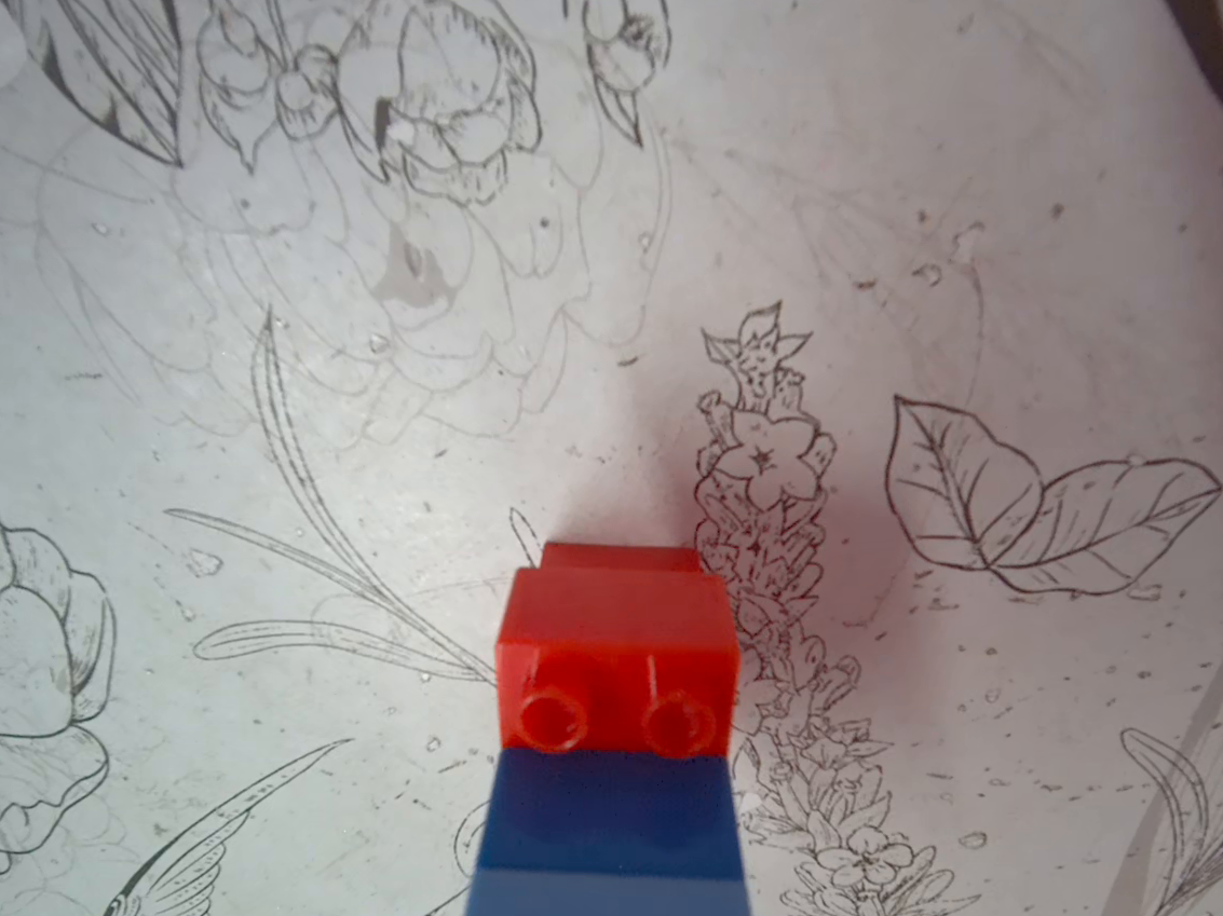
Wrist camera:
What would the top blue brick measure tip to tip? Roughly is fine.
3 cm

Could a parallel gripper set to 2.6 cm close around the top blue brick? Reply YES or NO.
YES

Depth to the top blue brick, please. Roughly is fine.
9 cm

